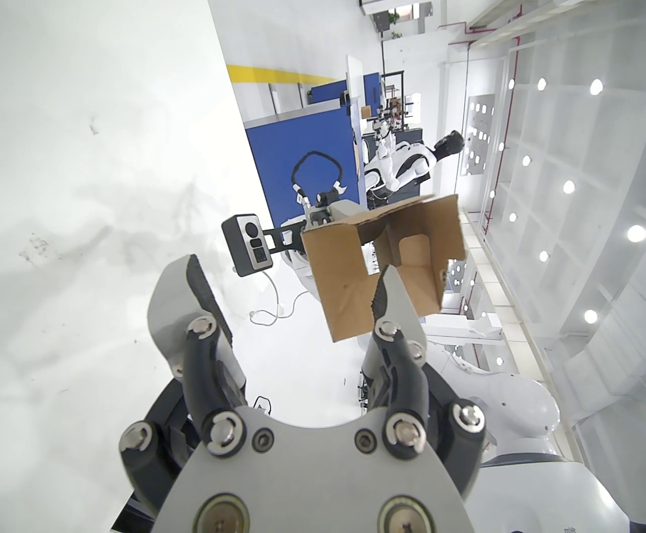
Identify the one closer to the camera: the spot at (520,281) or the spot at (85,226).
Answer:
Closer: the spot at (85,226)
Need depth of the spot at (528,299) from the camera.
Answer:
Approximately 607 cm.
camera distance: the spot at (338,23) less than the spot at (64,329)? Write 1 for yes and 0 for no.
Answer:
0
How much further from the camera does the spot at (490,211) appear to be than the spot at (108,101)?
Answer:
Looks like 657 cm.
